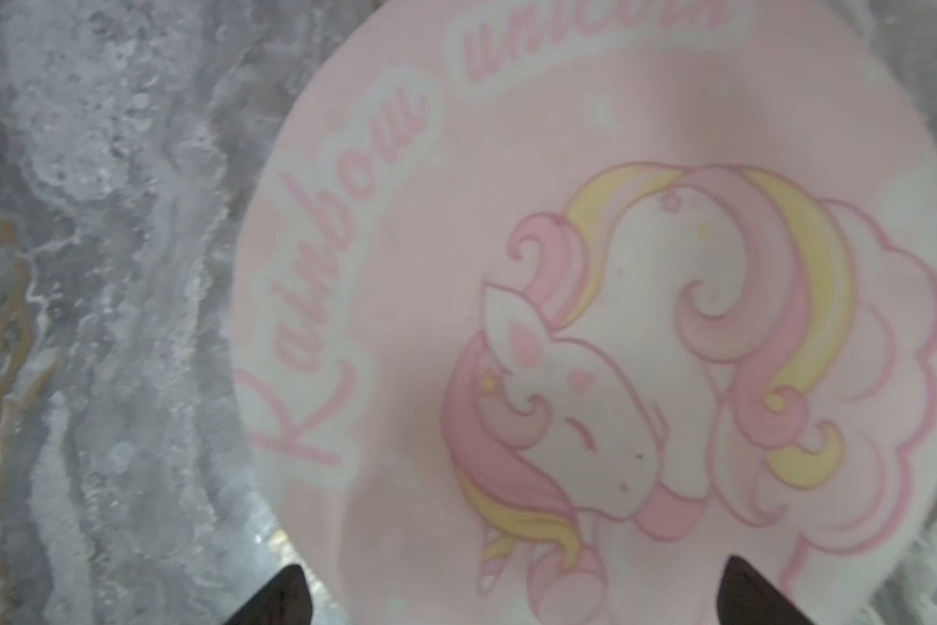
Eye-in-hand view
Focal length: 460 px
Seen from the hand camera, aiming at the coaster at pixel (x=600, y=291) calls for a shift up.
For alignment with the coaster at pixel (x=600, y=291), the direction of travel is right.
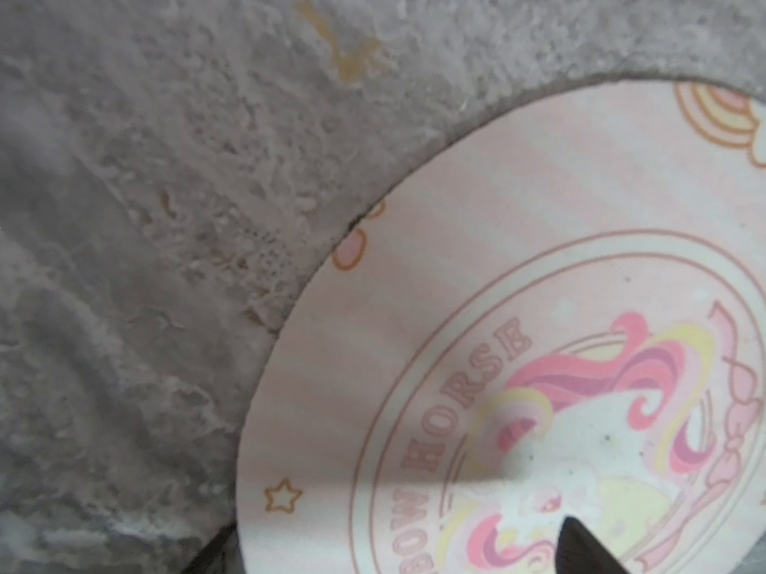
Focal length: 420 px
Seen from the hand camera, aiming at the coaster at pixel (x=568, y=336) calls for a shift up.
For alignment with the coaster, the direction of travel is right.
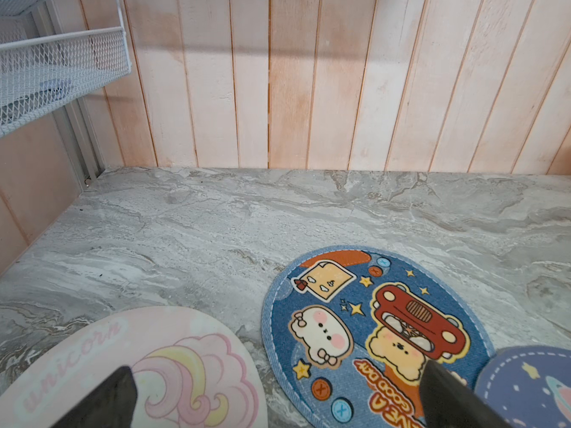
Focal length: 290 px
For alignment with the round blue rabbit coaster at pixel (x=360, y=317), the direction of travel is right.
